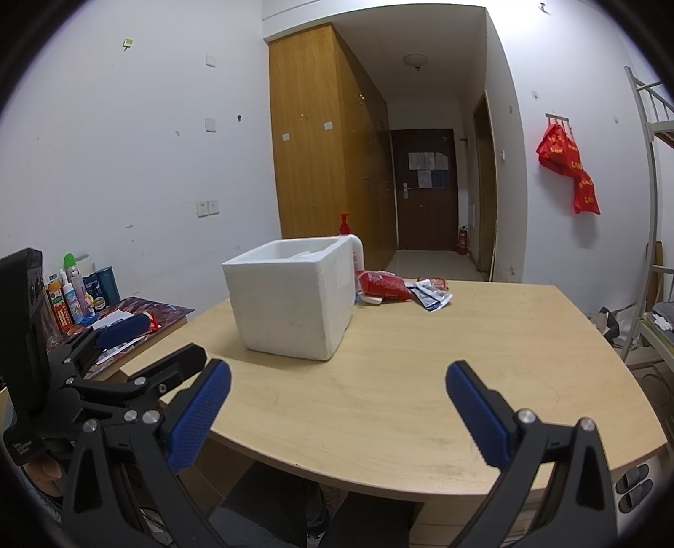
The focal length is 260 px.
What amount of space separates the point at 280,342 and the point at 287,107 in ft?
6.454

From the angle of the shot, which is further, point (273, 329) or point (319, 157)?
point (319, 157)

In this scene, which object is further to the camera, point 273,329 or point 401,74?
point 401,74

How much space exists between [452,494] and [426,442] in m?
0.071

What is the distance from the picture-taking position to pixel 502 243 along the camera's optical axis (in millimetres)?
1888

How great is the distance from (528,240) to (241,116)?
209.8 centimetres

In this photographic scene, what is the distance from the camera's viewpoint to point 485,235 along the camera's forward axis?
2.681 metres

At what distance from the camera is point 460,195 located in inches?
141.16

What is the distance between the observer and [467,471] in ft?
0.586

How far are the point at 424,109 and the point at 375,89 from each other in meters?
1.099

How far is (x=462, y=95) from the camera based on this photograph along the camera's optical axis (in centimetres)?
263.8

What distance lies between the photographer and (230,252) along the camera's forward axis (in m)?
1.514

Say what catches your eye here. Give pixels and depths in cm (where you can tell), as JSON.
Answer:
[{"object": "blue-white packet", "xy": [433, 296], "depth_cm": 54.5}, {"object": "red soft packet", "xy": [383, 286], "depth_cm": 55.7}, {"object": "white foam box", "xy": [295, 298], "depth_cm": 35.9}, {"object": "red-pump bottle", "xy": [358, 254]}, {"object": "wooden table", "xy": [401, 358], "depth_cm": 37.7}, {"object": "side desk", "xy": [164, 314], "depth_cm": 60.4}]

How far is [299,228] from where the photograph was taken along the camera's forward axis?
1.987 meters

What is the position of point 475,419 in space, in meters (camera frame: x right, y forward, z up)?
(0.052, 0.078, -0.050)

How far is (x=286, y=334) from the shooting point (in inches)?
15.29

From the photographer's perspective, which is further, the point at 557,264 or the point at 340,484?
the point at 557,264

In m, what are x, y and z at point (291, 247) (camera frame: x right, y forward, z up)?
(-0.092, 0.509, 0.079)
